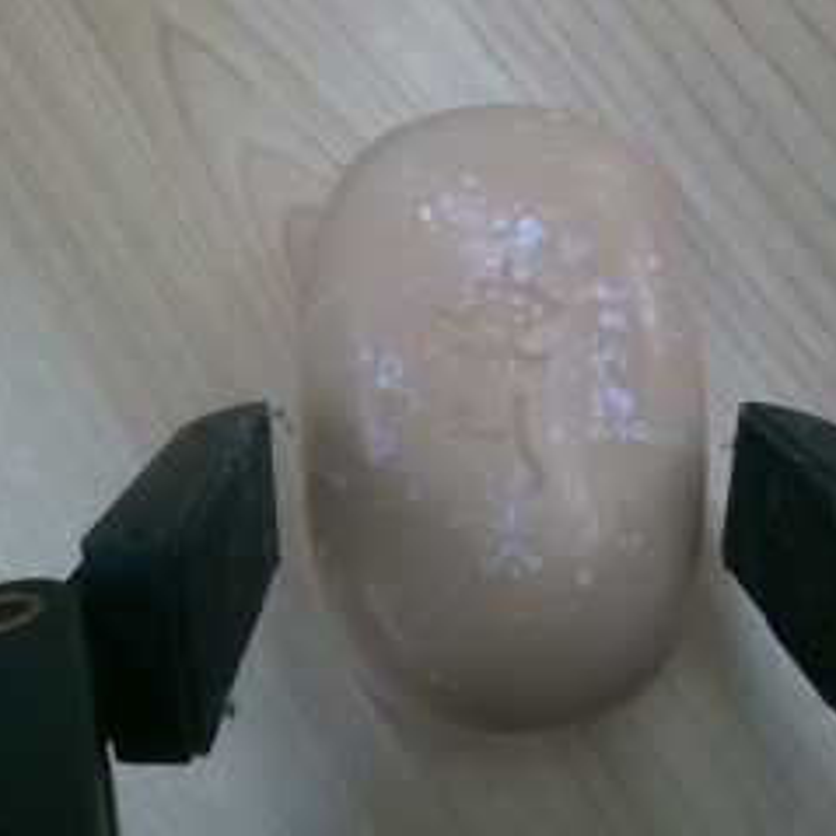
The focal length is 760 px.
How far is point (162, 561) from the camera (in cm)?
6.5
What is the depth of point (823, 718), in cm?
11.4
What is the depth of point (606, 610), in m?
0.096
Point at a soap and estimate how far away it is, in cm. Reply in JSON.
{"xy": [501, 386], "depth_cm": 8.3}
